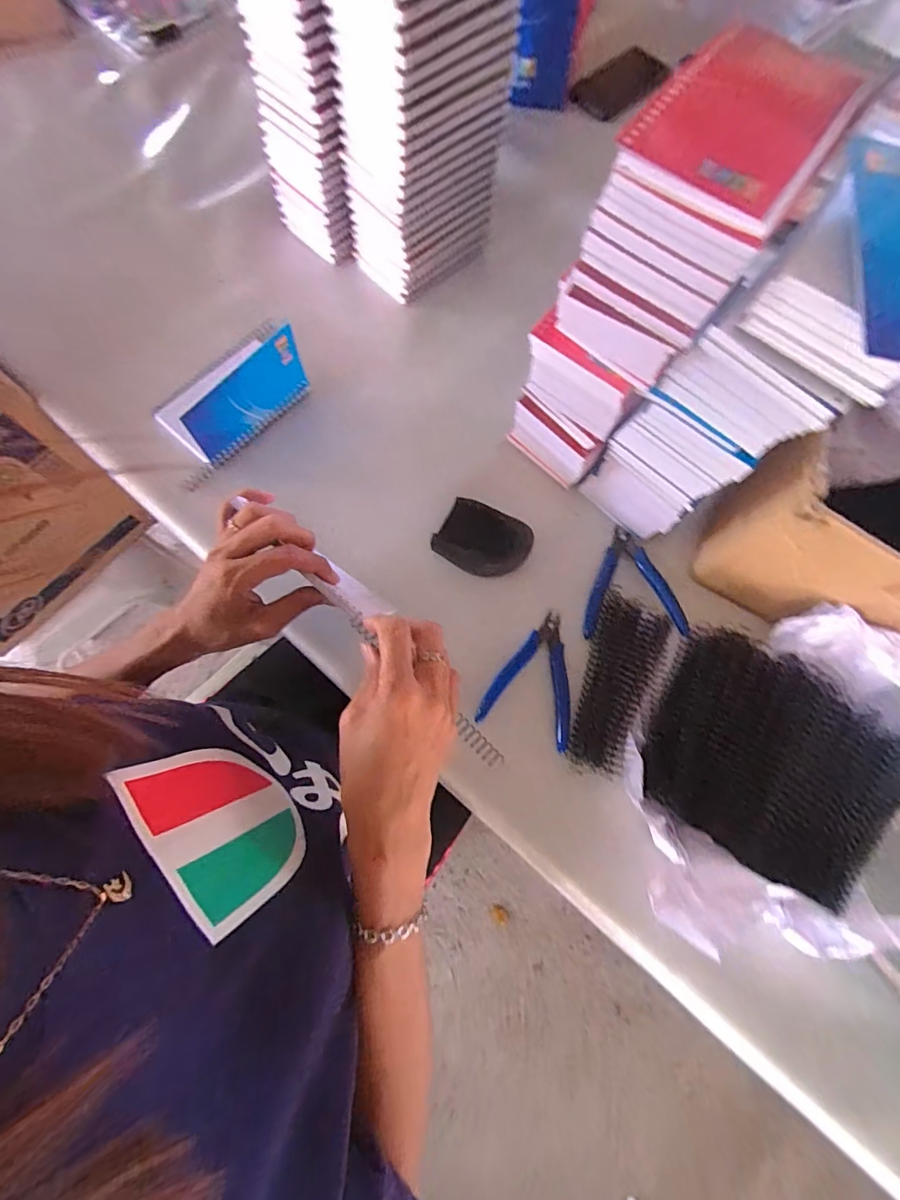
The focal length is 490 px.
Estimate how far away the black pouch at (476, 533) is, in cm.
45.4
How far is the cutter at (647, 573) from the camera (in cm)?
45.4
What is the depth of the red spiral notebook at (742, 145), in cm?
24.5
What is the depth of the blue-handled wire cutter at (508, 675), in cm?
43.2
